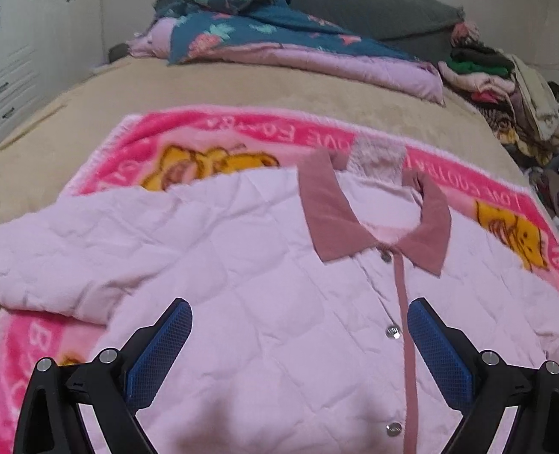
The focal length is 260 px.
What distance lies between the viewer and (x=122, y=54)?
135.5 centimetres

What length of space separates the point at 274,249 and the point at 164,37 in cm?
125.6

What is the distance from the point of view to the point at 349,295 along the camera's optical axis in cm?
25.7

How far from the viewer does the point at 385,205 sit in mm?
359

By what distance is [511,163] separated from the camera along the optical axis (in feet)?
2.121

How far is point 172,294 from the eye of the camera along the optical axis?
0.229 m

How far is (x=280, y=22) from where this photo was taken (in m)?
0.941

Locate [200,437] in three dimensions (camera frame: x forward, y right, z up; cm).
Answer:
(14.8, -6.4, -16.2)

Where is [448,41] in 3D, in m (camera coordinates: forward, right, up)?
(1.189, 1.140, 1.302)

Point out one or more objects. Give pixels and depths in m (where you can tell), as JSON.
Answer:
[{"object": "folded blue floral quilt", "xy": [264, 30], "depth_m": 0.872}, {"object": "bright pink cartoon blanket", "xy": [135, 145], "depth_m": 0.415}, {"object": "tan bed cover", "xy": [63, 128]}, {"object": "pale pink quilted jacket", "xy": [255, 299], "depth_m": 0.243}]

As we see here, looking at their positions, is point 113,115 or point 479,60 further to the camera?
point 479,60

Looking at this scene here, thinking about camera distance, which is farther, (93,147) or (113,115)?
(113,115)

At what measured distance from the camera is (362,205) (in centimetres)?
35.5

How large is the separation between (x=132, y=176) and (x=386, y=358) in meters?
0.423

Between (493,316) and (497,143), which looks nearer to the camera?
(493,316)

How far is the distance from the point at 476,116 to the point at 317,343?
1.429 metres

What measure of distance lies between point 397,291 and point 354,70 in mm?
944

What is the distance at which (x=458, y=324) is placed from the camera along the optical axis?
0.233 metres
